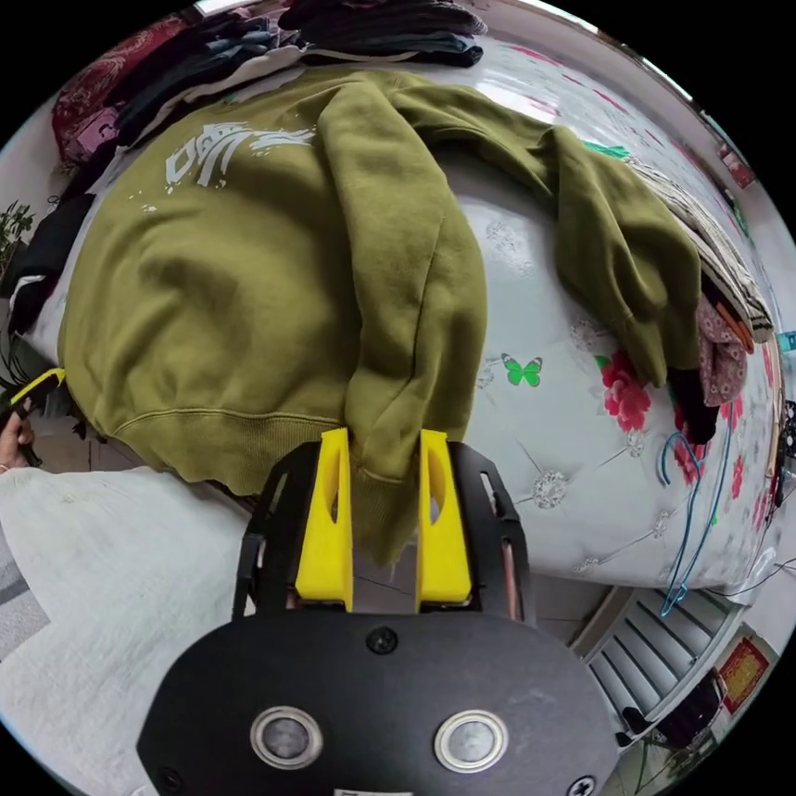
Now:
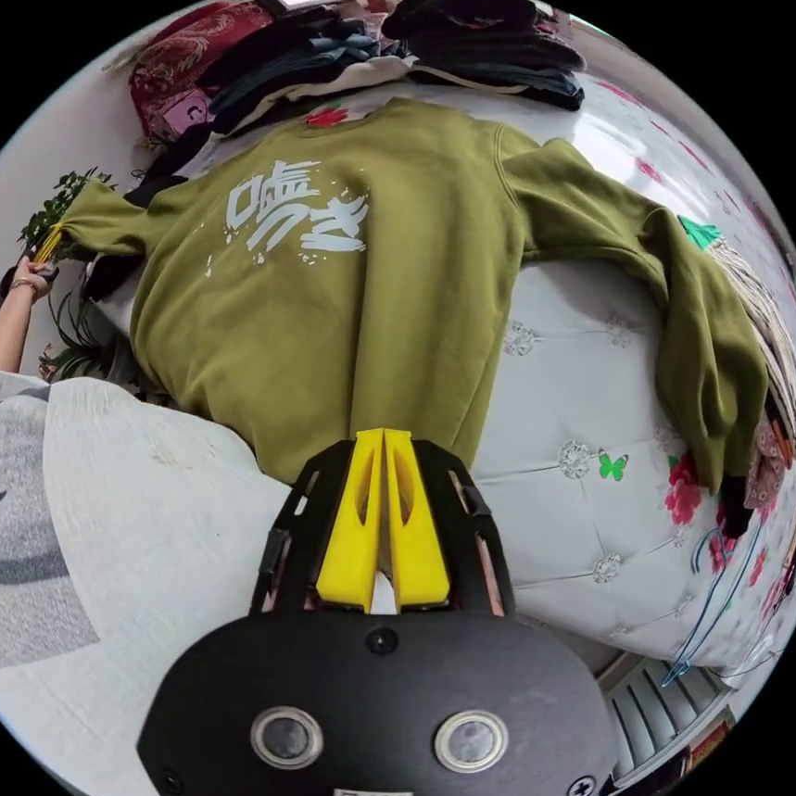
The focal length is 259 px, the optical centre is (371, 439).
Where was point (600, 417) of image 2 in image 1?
[496, 319]
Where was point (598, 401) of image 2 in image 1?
[489, 303]
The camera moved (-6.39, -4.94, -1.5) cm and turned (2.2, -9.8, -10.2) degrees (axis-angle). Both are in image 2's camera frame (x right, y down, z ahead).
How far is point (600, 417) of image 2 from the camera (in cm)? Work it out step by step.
Same point in image 1: (496, 319)
Lens distortion: too large to triangulate
Depth ≈ 18.4 cm
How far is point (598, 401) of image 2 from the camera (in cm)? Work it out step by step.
Same point in image 1: (489, 303)
Lens distortion: too large to triangulate
Depth ≈ 18.4 cm
